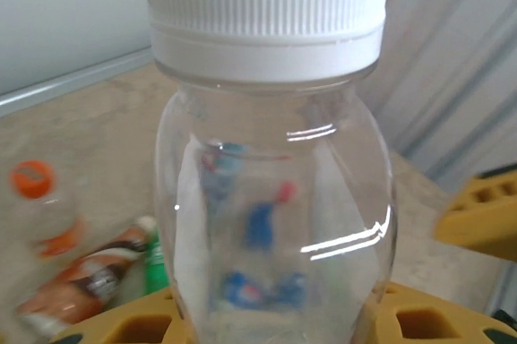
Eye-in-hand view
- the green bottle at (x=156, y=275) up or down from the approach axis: down
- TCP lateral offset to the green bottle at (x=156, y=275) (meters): left: 0.134
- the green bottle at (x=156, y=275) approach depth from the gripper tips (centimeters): 22.2
